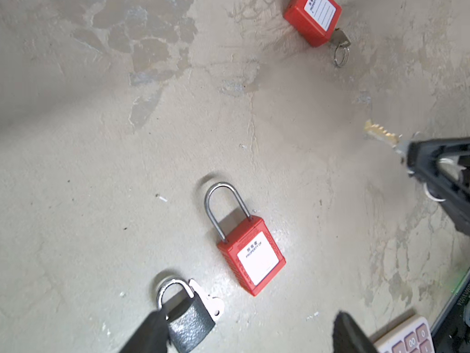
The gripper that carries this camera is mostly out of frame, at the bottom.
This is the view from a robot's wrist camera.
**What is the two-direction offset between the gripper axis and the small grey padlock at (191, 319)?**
The gripper should go 0.042 m to the left and 0.113 m down.

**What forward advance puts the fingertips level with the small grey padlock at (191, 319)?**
The small grey padlock at (191, 319): 0.089 m.

